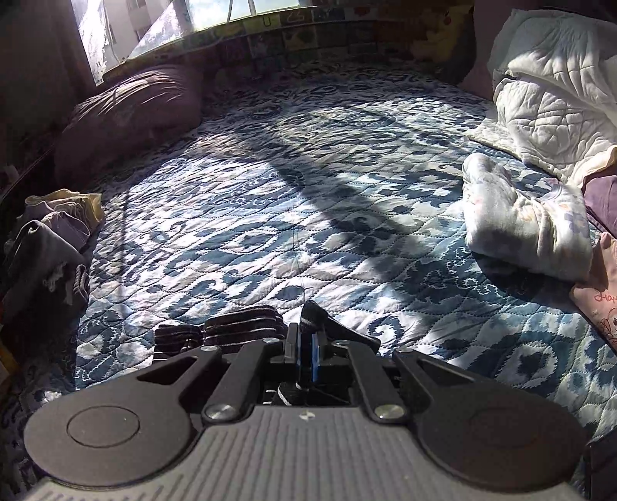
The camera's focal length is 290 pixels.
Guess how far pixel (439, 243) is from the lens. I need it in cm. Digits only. 38.2
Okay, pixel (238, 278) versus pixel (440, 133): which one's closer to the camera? pixel (238, 278)
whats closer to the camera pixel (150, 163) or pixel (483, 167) pixel (483, 167)
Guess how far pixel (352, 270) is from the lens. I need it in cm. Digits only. 37.5
